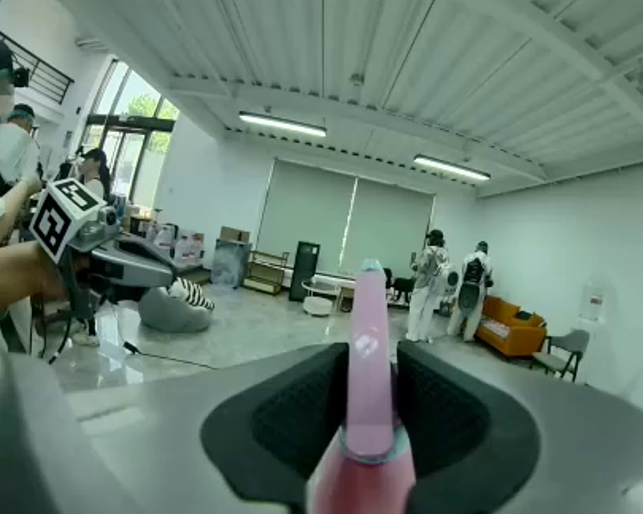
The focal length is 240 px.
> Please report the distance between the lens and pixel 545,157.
2.30 m
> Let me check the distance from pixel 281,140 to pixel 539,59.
4.68 m
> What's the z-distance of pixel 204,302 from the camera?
2.70 m
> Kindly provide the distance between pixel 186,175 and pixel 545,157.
6.75 m
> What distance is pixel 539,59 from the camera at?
0.98 m
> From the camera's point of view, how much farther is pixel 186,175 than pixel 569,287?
2.75 m
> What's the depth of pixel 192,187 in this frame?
5.01 m
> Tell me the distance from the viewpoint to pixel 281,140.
4.81 m
